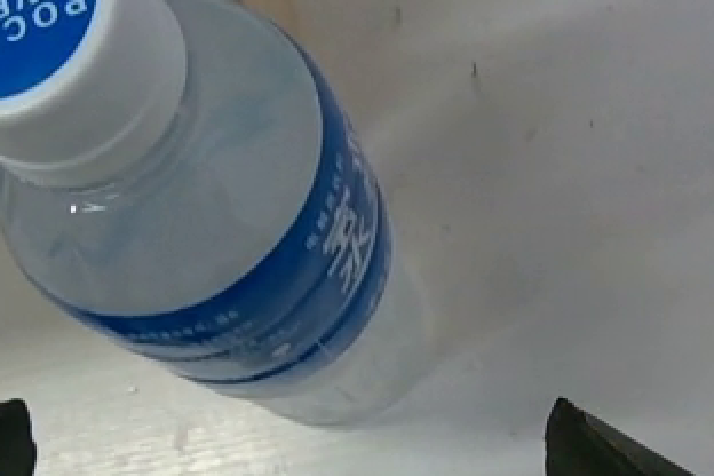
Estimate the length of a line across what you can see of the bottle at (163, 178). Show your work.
True span ≈ 5.7 cm
Edge pixels: (81, 322), (257, 16)
Span in pixels = √((257 - 81)² + (322 - 16)²) = 353 px
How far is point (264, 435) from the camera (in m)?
0.299
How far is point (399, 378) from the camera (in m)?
0.280
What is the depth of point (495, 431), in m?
0.285
